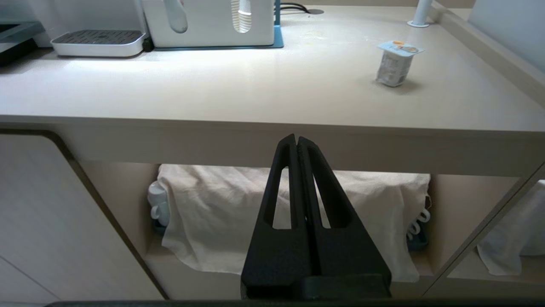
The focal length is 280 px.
[request] The spot at x=455, y=265 — depth?
[reply] It's 69.9 cm away.
[request] The spot at x=220, y=255 — depth?
[reply] 78.3 cm, roughly.
[request] What distance separates the spot at x=75, y=277 from the camera?
[reply] Close to 85.6 cm.
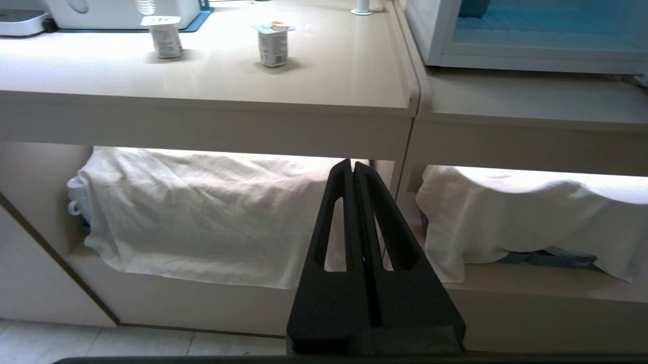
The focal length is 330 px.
[request] The spot at x=238, y=230 — depth?
[reply] It's 83.2 cm away.
[request] The spot at x=80, y=56 — depth?
[reply] 61.3 cm, roughly.
[request] What distance separates the spot at x=199, y=337 from the camera?
[reply] Close to 111.1 cm.
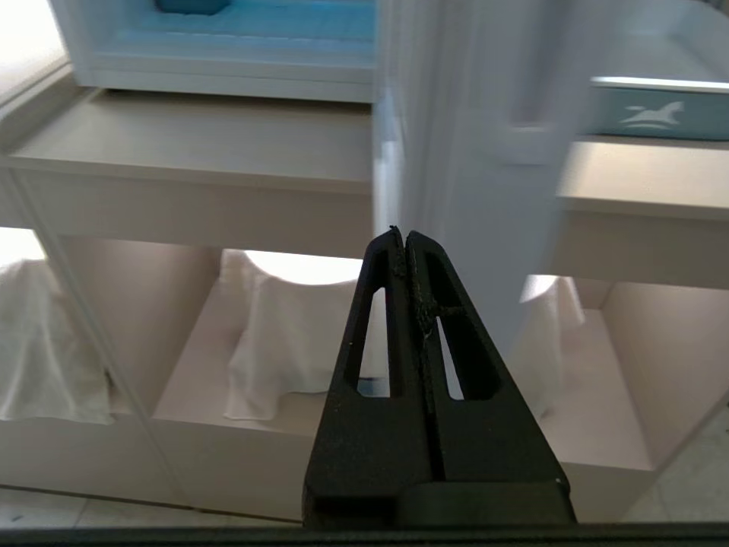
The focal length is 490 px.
[request] The spot at x=597, y=229 — depth?
[reply] It's 46.4 cm away.
[request] The spot at x=340, y=170 — depth?
[reply] 46.6 cm, roughly.
[request] What distance separates the spot at x=287, y=90 from the camera?
[reply] Close to 53.9 cm.
